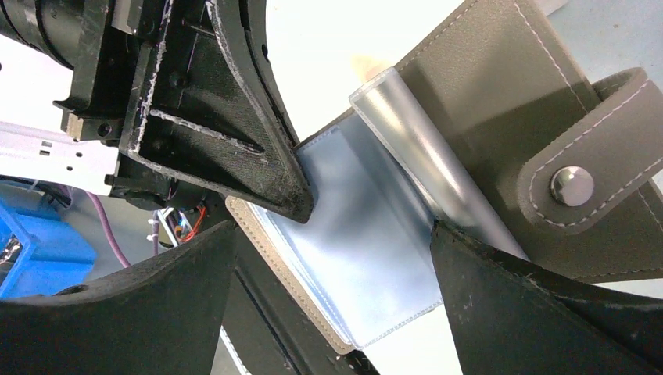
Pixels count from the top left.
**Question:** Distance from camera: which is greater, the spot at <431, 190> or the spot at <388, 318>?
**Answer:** spot at <388, 318>

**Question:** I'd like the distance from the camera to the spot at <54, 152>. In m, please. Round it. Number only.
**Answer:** 0.37

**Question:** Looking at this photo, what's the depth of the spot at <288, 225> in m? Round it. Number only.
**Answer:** 0.16

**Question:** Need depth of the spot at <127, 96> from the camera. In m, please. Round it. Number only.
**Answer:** 0.15

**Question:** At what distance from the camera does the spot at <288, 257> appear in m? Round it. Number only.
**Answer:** 0.16

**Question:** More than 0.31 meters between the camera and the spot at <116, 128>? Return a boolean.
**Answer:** False

